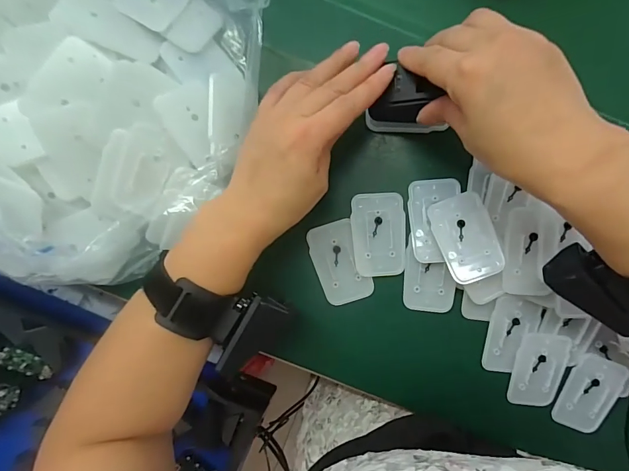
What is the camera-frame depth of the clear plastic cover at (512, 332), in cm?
32.5
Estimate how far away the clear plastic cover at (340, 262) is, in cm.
32.8
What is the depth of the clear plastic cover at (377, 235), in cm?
32.4
